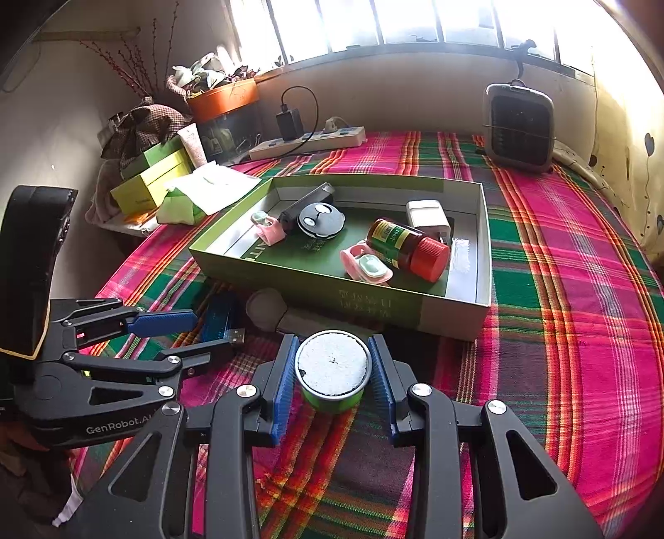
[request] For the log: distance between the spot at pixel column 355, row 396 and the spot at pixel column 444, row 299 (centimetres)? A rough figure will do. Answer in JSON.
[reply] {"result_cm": 7}
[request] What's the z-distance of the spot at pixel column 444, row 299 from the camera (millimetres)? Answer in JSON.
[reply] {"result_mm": 122}
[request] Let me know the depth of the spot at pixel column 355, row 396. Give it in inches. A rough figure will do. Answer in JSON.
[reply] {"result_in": 4}
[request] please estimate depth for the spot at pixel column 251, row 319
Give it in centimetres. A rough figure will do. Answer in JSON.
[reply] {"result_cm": 17}
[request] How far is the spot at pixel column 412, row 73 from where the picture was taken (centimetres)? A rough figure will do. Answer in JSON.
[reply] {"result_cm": 42}
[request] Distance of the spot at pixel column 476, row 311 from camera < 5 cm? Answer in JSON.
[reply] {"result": false}
